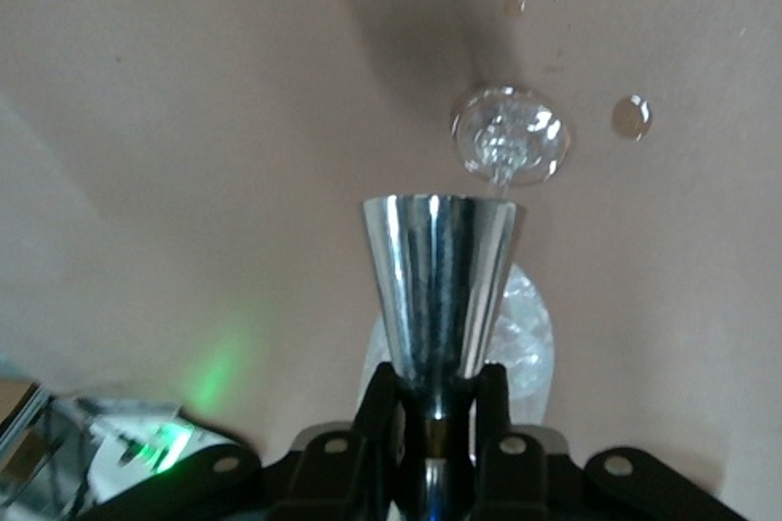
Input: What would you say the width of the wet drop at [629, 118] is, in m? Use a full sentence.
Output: The real-world width of the wet drop at [629, 118] is close to 0.021 m.
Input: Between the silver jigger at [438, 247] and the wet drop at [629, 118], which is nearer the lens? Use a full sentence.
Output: Depth-wise, of the wet drop at [629, 118] and the silver jigger at [438, 247], the nearer is the silver jigger.
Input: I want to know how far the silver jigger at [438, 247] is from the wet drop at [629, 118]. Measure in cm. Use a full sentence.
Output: A string stretched from the silver jigger at [438, 247] to the wet drop at [629, 118] would measure 22.5 cm.
